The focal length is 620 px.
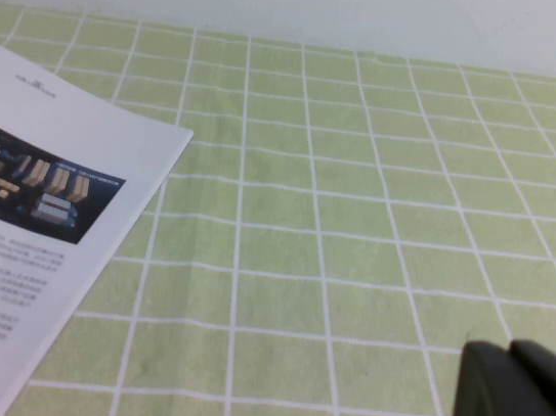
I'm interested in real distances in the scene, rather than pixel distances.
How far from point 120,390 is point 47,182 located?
15.4 centimetres

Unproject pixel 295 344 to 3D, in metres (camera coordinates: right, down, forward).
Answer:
(0.009, 0.068, 0.305)

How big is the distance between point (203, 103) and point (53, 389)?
0.862ft

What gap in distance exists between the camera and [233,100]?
481 millimetres

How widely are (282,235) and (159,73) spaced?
20.4 centimetres

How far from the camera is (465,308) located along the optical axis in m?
0.344

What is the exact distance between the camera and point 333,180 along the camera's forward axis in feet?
1.379

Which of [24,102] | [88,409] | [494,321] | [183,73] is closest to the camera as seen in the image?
[88,409]

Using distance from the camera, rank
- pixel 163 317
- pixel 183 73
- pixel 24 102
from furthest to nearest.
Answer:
pixel 183 73, pixel 24 102, pixel 163 317

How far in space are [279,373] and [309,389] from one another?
1.6cm

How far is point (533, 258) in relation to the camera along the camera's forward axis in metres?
0.388

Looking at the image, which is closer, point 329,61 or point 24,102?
point 24,102

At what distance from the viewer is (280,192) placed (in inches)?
15.74

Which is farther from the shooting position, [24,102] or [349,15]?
[349,15]

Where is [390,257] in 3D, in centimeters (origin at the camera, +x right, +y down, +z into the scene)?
(6.6, 2.9, 36.8)

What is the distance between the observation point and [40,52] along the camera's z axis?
0.489 m

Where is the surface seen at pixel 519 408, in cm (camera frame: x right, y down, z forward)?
(3.5, 2.9, 9.1)

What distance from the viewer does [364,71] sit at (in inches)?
21.84

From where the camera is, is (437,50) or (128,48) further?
(437,50)

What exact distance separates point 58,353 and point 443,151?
1.028 feet

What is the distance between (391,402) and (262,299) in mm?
82

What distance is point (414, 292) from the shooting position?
13.68 inches

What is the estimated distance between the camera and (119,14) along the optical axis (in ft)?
1.833
